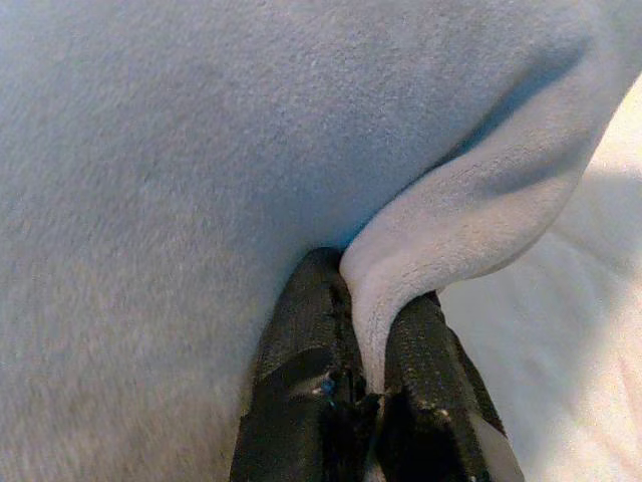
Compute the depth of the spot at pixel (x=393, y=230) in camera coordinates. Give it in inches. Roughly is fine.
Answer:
3 inches
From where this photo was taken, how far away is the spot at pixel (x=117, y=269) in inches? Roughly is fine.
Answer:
3 inches
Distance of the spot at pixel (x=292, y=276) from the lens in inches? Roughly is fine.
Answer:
3 inches
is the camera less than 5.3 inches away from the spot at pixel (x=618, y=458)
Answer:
No
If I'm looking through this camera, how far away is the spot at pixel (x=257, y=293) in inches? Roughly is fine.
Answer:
3 inches
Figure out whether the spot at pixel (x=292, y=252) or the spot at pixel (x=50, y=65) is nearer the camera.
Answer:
The spot at pixel (x=50, y=65)
